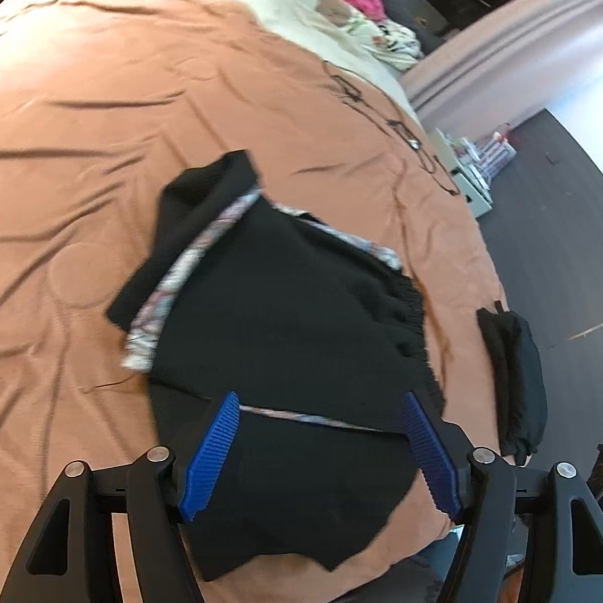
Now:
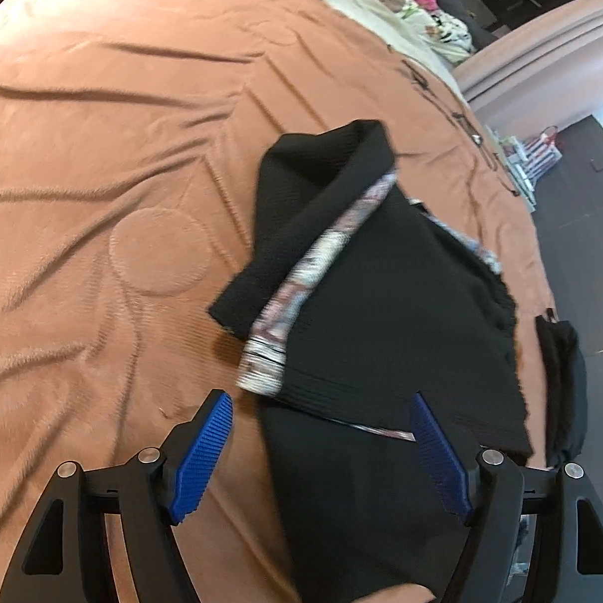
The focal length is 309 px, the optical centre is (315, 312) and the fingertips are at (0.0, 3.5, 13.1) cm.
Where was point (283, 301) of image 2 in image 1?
[153, 304]
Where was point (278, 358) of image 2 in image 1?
[151, 345]
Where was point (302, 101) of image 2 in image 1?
[213, 133]
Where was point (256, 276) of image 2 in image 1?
[135, 287]
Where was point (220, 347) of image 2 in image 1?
[120, 342]
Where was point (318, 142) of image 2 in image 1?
[201, 175]
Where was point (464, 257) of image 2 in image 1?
[354, 257]
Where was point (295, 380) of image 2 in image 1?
[169, 363]
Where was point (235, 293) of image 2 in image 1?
[121, 301]
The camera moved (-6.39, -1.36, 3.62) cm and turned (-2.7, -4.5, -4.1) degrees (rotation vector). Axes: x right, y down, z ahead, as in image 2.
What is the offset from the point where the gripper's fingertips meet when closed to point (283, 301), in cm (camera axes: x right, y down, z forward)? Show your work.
Same point in image 1: (153, 304)
Lens distortion: too large to triangulate
Depth ~ 12.7 cm
Right of the camera = (x - centre x) * depth / focal length = (283 - 315) * 12.7 / 309 = -1.3 cm
Down from the camera = (y - centre y) * depth / focal length = (301 - 312) * 12.7 / 309 = -0.5 cm
Offset = (right, down, depth) - fingertips = (-1.3, -0.5, 12.7) - (0.0, 3.5, 13.1) = (-1.3, -4.0, -0.4) cm
Between the fingers? no
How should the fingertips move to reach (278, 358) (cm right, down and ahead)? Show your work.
Same point in image 1: (151, 345)
Lens distortion: too large to triangulate
Depth ~ 12.7 cm
Right of the camera = (x - centre x) * depth / focal length = (278 - 315) * 12.7 / 309 = -1.5 cm
Down from the camera = (y - centre y) * depth / focal length = (358 - 312) * 12.7 / 309 = 1.9 cm
Offset = (right, down, depth) - fingertips = (-1.5, 1.9, 12.7) - (0.0, 3.5, 13.1) = (-1.5, -1.6, -0.4) cm
Between the fingers? maybe
